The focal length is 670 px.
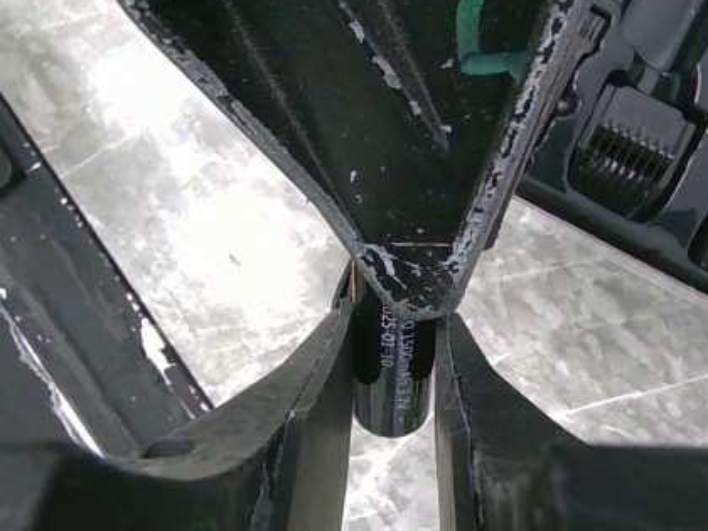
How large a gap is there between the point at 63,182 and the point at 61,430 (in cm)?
13.7

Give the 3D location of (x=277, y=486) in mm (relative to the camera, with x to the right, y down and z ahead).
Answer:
(-9, 26, 79)

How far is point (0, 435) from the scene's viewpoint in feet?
1.264

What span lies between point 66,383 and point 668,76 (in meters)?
0.353

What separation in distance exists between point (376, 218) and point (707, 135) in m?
0.250

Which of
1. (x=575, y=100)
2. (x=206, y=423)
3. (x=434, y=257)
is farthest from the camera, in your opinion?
(x=575, y=100)

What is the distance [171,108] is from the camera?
14.81 inches

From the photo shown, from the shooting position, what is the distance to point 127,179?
1.246 feet

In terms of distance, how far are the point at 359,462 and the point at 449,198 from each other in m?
0.290

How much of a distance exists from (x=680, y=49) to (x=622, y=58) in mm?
46

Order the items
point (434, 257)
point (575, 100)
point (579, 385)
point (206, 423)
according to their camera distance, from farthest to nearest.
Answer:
point (579, 385) → point (575, 100) → point (434, 257) → point (206, 423)

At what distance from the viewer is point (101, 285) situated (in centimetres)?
38.1

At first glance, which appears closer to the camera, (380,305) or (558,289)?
(380,305)

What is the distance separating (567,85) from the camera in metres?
0.300

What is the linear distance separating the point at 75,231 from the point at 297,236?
12.5 cm

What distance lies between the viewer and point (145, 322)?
0.379 m

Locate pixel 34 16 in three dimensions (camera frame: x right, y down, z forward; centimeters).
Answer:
(-17.9, -14.1, 38.5)

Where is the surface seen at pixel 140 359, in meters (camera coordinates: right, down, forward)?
(-0.116, 0.052, 0.379)

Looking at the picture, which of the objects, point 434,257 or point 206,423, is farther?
point 434,257

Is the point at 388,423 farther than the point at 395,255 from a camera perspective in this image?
Yes

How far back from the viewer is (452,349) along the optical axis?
11.7 cm

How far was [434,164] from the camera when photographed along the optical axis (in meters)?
0.099

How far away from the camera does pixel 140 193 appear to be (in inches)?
14.92
